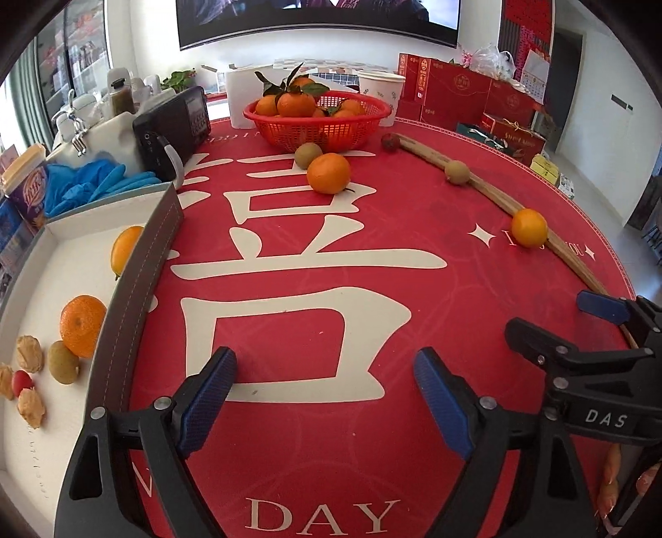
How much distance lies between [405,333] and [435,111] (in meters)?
1.411

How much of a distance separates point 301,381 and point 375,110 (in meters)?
0.317

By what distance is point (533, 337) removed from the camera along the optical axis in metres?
0.099

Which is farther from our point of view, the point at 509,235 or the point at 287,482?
the point at 509,235

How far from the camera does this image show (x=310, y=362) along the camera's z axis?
0.393 feet

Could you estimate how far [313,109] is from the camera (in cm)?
22.5

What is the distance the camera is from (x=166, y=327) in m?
0.128

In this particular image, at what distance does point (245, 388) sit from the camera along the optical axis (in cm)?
11.1

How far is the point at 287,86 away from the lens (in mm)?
226

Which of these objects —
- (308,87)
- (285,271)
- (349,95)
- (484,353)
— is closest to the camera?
(484,353)

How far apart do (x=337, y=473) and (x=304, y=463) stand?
1.5 cm

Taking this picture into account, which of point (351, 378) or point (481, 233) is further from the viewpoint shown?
point (481, 233)

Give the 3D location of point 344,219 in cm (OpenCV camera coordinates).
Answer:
(1.5, -4.7, 18.4)

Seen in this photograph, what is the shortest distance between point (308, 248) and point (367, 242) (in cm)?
4.0

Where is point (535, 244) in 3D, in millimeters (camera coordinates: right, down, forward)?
(175, -32, 157)

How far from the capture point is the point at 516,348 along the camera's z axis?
0.111m

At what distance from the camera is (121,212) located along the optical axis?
0.171 meters
